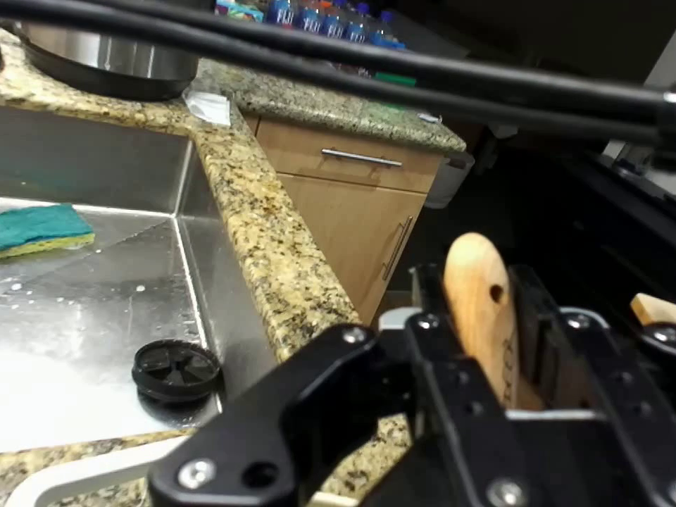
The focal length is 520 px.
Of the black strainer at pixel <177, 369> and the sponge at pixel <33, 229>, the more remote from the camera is the sponge.
